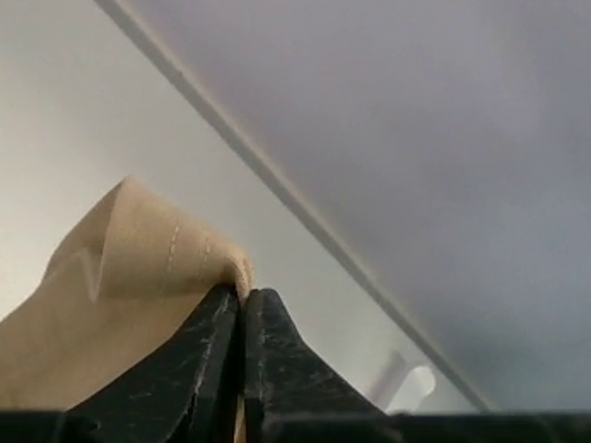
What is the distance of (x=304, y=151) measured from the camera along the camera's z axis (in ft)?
1.91

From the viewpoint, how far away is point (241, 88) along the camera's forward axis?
54.8cm

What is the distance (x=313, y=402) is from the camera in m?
0.08

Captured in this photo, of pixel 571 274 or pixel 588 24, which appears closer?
pixel 588 24

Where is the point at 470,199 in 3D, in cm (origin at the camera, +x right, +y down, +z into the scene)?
(15.2, -1.9, 59.0)

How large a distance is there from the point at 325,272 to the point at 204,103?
178 millimetres

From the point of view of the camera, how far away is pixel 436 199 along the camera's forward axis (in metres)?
0.60

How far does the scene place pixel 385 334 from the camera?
24.97 inches

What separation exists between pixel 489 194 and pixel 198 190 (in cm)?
25.5

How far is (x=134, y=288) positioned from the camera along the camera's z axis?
0.16 meters

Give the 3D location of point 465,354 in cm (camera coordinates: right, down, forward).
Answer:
(18.5, 14.6, 73.5)

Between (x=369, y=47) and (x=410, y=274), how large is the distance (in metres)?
0.25

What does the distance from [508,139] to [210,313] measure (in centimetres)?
46.5

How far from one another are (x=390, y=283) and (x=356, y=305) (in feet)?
0.26

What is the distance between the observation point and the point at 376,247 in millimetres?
647

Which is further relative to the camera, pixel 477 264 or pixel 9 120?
pixel 477 264

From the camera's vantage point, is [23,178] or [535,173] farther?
[535,173]

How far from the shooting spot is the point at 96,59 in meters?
0.45

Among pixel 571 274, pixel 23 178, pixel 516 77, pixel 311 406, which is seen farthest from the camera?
pixel 571 274

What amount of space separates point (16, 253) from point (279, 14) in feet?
0.87

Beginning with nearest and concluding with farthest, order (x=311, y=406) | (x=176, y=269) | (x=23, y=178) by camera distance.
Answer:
(x=311, y=406) → (x=176, y=269) → (x=23, y=178)

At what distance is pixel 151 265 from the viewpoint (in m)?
0.16

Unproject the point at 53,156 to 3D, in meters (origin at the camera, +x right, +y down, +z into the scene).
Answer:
(-0.144, -0.039, 0.393)
